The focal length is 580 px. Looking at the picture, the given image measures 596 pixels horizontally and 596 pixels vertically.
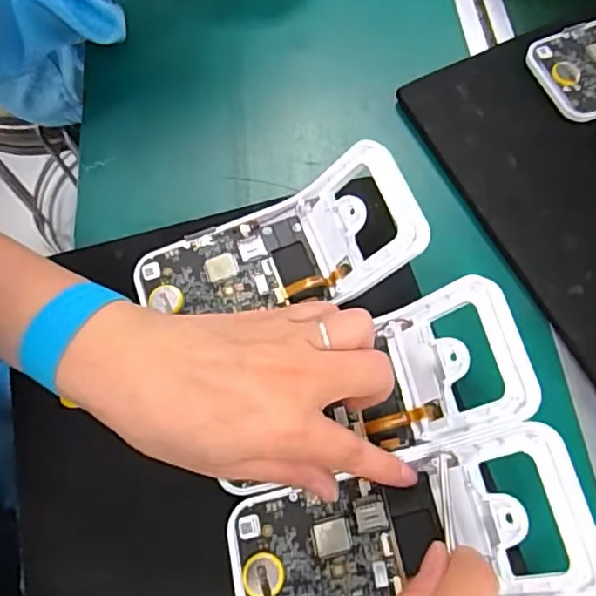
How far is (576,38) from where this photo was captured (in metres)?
0.405

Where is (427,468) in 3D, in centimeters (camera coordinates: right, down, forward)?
(7.0, 9.1, 32.0)

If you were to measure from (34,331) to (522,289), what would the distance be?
27.6 centimetres

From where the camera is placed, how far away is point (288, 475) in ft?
0.960

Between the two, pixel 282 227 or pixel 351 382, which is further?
pixel 282 227

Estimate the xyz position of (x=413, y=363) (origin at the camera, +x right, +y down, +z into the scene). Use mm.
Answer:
(66, 36, 329)

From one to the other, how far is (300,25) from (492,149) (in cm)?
18.4

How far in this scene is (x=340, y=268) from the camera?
0.353 metres

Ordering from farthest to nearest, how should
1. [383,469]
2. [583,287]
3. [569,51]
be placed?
[569,51] → [583,287] → [383,469]

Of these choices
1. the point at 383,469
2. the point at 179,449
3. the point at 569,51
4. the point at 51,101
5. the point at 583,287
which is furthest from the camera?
the point at 51,101

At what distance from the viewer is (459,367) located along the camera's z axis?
0.297 meters

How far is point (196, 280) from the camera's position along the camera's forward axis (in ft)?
1.174

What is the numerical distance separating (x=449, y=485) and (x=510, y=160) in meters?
0.216

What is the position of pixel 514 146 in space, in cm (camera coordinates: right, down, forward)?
(15.2, -10.6, 39.0)

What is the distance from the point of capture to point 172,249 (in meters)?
0.363

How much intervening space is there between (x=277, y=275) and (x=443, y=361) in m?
0.113

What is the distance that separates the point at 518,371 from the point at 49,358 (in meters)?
0.222

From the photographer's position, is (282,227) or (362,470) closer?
(362,470)

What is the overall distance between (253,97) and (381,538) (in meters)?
0.313

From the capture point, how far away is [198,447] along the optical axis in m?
0.262

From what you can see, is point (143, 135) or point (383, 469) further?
point (143, 135)

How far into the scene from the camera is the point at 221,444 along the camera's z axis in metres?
0.260

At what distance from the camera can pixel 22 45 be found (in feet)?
1.265
